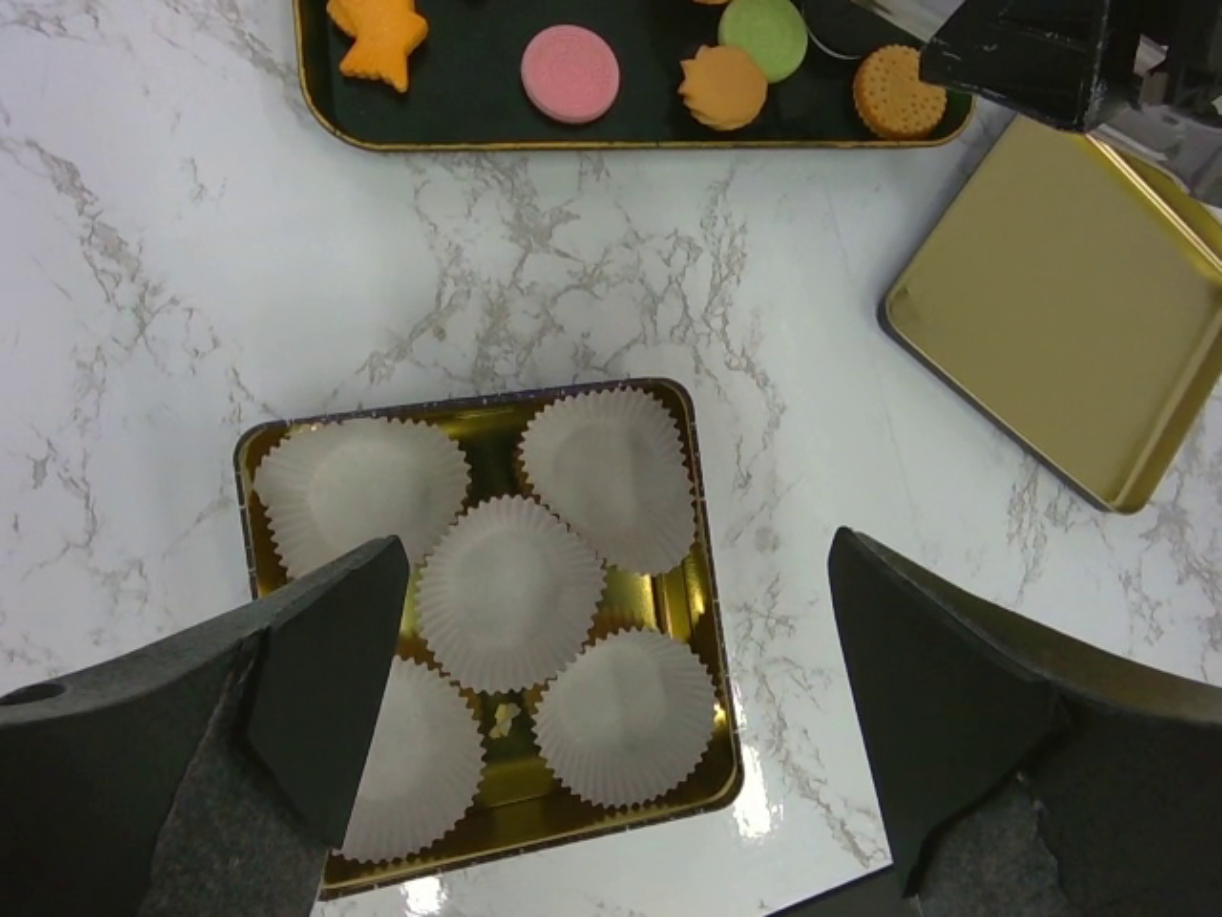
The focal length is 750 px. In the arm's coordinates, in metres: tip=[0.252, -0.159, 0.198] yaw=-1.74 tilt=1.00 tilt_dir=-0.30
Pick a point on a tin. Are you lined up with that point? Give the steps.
Tin: pixel (697, 575)
Going straight down, the gripper lands at: (543, 549)
Offset right in the image ≈ 0.064 m
Offset up in the image ≈ -0.011 m
Image right, in the arm's axes = (cos(yaw), sin(yaw)) = (cos(-1.74), sin(-1.74)) = (-0.168, -0.986)
Image up, in the arm's axes = (-sin(yaw), cos(yaw)) = (0.986, -0.168)
Move = offset right × image right + offset up × image up = 0.064 × (-0.168, -0.986) + (-0.011) × (0.986, -0.168) = (-0.022, -0.061) m
New position = tip + move = (0.252, -0.159) + (-0.022, -0.061) = (0.230, -0.220) m
Length of the move = √((-0.022)² + (-0.061)²) = 0.065 m
Lined up (within 0.02 m)? 0.065 ≥ 0.02, so no
